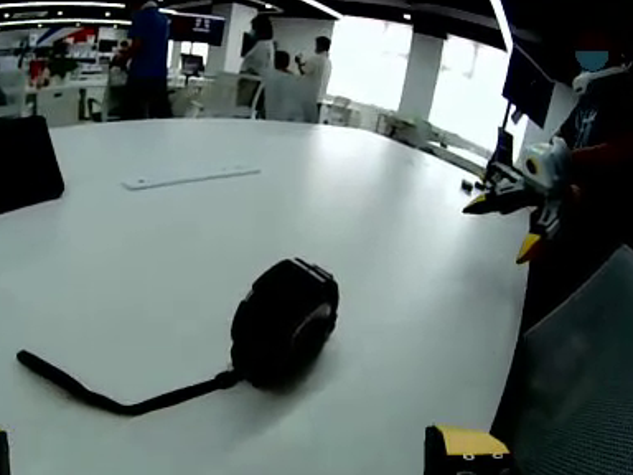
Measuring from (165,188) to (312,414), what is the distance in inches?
17.41

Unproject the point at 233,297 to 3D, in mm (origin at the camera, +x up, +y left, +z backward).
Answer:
(-59, 81, -333)

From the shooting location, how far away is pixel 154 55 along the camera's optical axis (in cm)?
244.5

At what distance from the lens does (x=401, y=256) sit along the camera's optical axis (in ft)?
1.736

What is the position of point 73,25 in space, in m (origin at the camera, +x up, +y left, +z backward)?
(3.884, 3.900, -4.208)

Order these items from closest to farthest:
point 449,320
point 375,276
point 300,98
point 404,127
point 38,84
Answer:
point 449,320 < point 375,276 < point 300,98 < point 38,84 < point 404,127

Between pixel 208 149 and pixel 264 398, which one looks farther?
pixel 208 149

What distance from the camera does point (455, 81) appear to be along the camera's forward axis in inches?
190.21

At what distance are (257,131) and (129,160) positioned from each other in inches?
24.31

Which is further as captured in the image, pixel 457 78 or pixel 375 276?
pixel 457 78

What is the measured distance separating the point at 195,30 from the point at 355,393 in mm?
3945

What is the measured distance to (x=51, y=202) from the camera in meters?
0.406

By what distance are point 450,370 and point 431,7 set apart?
5.619 m

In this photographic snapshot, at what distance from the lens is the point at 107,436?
0.547 feet

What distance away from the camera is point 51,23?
397.1 centimetres

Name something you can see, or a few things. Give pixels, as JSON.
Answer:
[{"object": "mesh chair", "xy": [623, 408]}]

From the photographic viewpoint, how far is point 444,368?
0.323 m

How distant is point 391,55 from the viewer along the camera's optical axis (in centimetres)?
525.2
